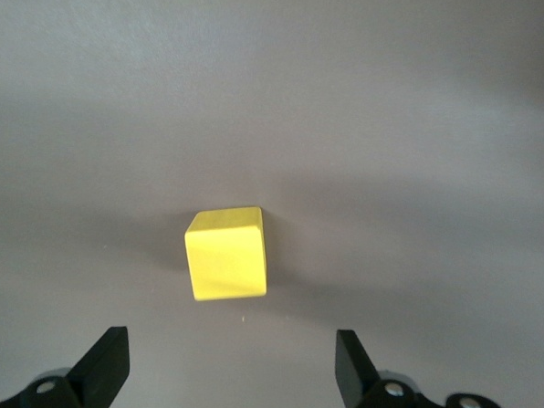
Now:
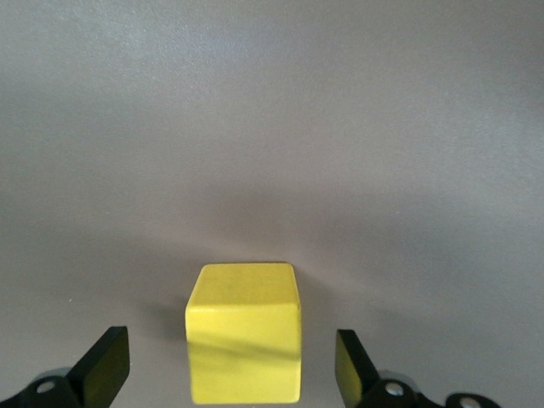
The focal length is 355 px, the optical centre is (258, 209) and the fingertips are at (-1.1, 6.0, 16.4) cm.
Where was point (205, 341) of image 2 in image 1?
[199, 253]
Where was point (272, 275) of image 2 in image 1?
[244, 212]
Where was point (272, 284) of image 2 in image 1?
[243, 217]
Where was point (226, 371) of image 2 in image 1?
[215, 272]
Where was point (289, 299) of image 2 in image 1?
[253, 223]
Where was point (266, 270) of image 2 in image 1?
[240, 211]
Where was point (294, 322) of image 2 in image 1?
[258, 236]
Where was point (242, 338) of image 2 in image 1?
[223, 247]
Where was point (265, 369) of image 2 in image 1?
[240, 268]
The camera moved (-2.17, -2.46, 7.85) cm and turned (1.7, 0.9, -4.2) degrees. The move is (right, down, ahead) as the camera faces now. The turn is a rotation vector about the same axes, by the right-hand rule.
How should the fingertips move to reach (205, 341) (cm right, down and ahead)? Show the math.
In image 1: (199, 253)
Lens distortion: small
Without the rotation = (199, 253) rotated by (-1.7, -0.9, 4.2) degrees = (190, 259)
Disparity in y = 259 - 341 = -82 px
Pixels from centre = 259 - 209 = 50 px
Depth = (focal length * move down - pixels from centre * move ahead) / disparity = (355 * (-2.46) - 50 * 7.85) / (-82) = (-873.3 - 392.5) / (-82) = -1265.8 / (-82) = 15.4 cm
Right of the camera = (x - centre x) * depth / focal length = (205 - 258) * 15.4 / 355 = -2.3 cm
Down from the camera = (y - centre y) * depth / focal length = (341 - 209) * 15.4 / 355 = 5.7 cm
Offset = (right, down, depth) - fingertips = (-2.3, 5.7, 15.4) - (-1.1, 6.0, 16.4) = (-1.2, -0.3, -1.0) cm
Between the fingers? yes
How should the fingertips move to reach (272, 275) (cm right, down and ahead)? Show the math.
In image 1: (244, 212)
Lens distortion: small
Without the rotation = (244, 212) rotated by (-1.7, -0.9, 4.2) degrees = (238, 221)
Disparity in y = 221 - 275 = -54 px
Pixels from centre = 221 - 209 = 12 px
Depth = (focal length * move down - pixels from centre * move ahead) / disparity = (355 * (-2.46) - 12 * 7.85) / (-54) = (-873.3 - 94.2) / (-54) = -967.5 / (-54) = 17.9 cm
Right of the camera = (x - centre x) * depth / focal length = (272 - 258) * 17.9 / 355 = 0.7 cm
Down from the camera = (y - centre y) * depth / focal length = (275 - 209) * 17.9 / 355 = 3.3 cm
Offset = (right, down, depth) - fingertips = (0.7, 3.3, 17.9) - (-1.1, 6.0, 16.4) = (1.8, -2.7, 1.5) cm
Between the fingers? no
